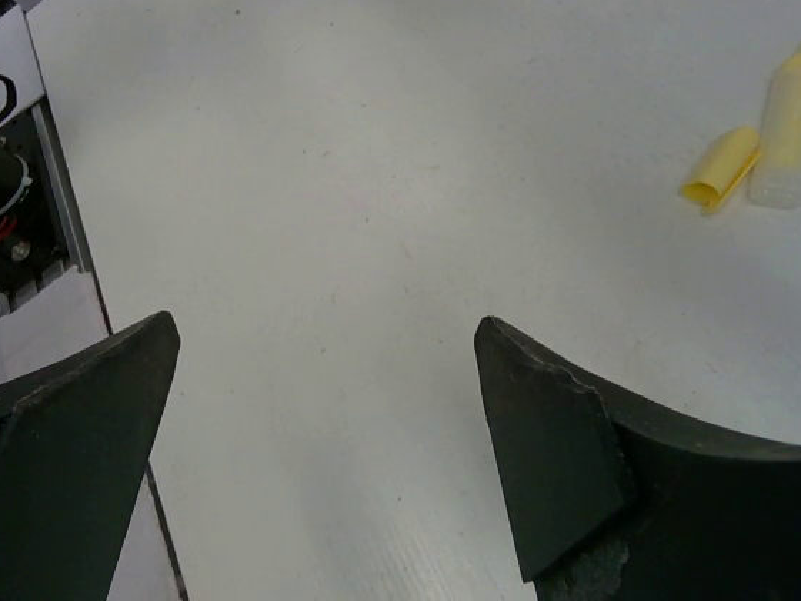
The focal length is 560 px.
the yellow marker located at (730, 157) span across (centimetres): 2
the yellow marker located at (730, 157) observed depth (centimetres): 28
